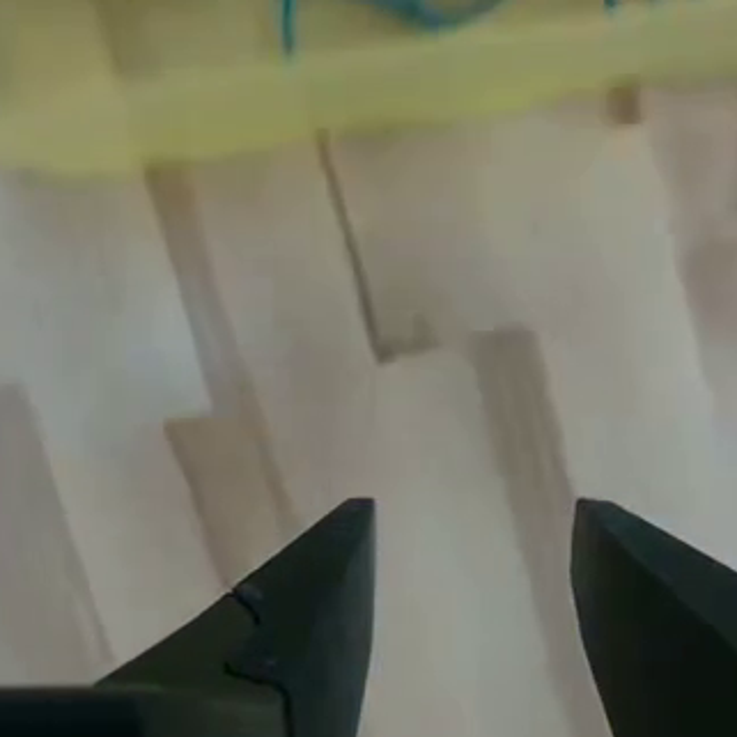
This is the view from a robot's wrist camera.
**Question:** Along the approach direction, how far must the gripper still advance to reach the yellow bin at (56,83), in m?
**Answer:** The yellow bin at (56,83) is 0.102 m ahead.

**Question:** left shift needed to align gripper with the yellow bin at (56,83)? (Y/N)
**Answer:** Y

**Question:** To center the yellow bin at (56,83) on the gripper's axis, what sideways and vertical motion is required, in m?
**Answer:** Shift 0.099 m left and 0.067 m up.

